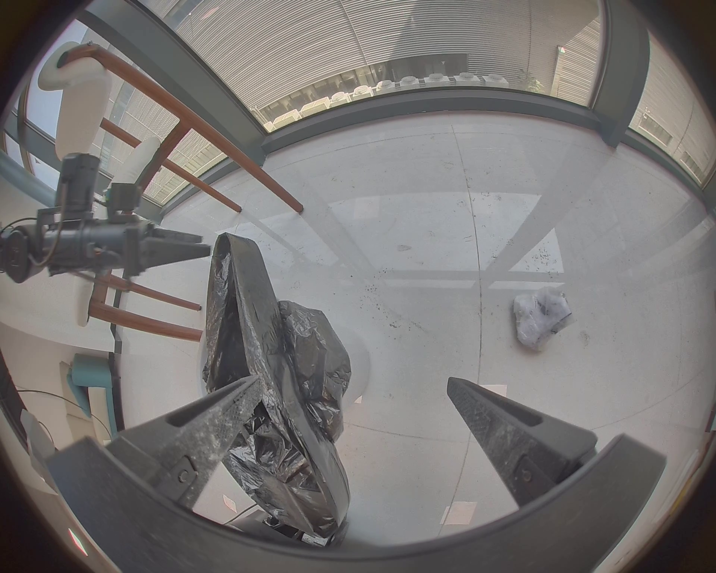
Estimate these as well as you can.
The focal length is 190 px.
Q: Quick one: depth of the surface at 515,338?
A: Around 30 centimeters
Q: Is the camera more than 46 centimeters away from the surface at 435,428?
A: Nope
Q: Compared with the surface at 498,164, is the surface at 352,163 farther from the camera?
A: Yep
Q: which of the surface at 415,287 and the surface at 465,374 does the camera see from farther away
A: The surface at 415,287
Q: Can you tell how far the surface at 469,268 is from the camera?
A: Around 37 centimeters
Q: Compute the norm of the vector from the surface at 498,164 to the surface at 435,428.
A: Around 66 centimeters
